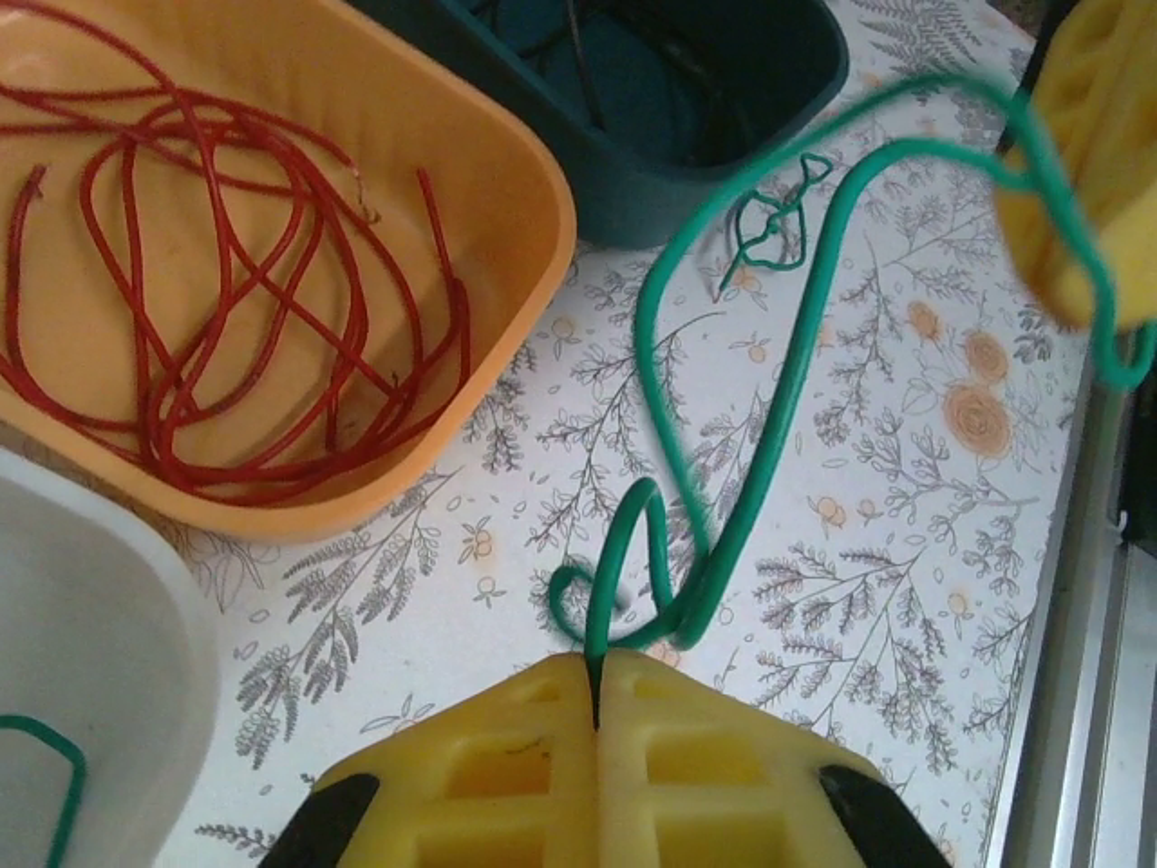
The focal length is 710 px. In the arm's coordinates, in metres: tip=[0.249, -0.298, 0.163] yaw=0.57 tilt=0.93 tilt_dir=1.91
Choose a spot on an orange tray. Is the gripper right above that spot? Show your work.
Orange tray: pixel (311, 62)
Spot straight below the gripper: (462, 738)
Offset right in the picture: about -0.075 m
Offset up in the picture: about 0.219 m
Picture right, in the arm's axes = (cos(yaw), sin(yaw)) = (cos(0.57), sin(0.57)) = (0.842, 0.540)
Picture up, in the arm's axes = (-sin(yaw), cos(yaw)) = (-0.540, 0.842)
Move = offset right * picture right + offset up * picture up = -0.075 * (0.842, 0.540) + 0.219 * (-0.540, 0.842) = (-0.181, 0.144) m
Target = tip + move = (0.249, -0.298) + (-0.181, 0.144) = (0.068, -0.154) m
Distance to move = sqrt((-0.181)^2 + 0.144^2) = 0.231 m
Lined up (within 0.02 m)? 0.231 >= 0.02, so no
